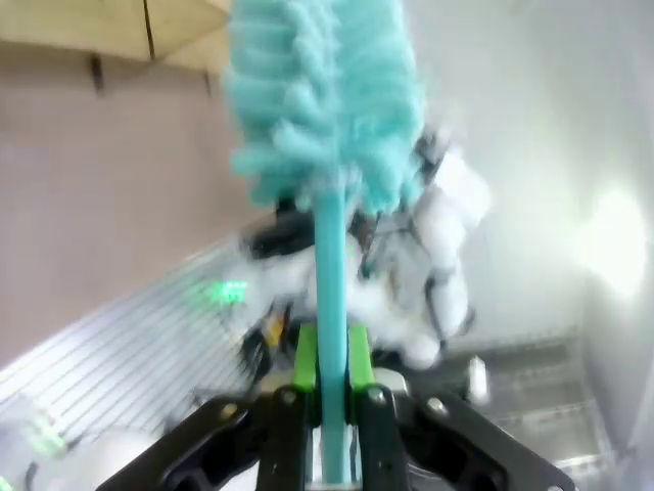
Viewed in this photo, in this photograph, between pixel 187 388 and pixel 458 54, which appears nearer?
pixel 187 388

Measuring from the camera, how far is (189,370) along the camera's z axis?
89.0 cm

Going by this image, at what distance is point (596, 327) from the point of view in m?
2.93

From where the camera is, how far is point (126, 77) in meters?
0.64

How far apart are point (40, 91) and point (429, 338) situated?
1.06 m

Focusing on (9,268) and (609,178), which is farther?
(609,178)

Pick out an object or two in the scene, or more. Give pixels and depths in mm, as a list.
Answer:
- teal duster [320, 91]: 104 mm

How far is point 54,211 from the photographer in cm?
47.9

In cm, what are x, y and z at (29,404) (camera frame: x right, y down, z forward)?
(-53.5, 27.4, 46.6)

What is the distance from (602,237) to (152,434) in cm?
338.1

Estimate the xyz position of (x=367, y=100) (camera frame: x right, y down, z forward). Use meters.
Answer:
(0.012, -0.046, 0.108)

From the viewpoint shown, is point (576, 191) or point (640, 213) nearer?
point (640, 213)

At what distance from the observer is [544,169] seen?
3059mm

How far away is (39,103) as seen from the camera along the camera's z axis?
0.45 metres

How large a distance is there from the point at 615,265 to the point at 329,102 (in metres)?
3.23

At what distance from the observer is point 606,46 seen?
158.8 centimetres

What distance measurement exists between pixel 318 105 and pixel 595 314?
3.96 m

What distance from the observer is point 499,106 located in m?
2.99
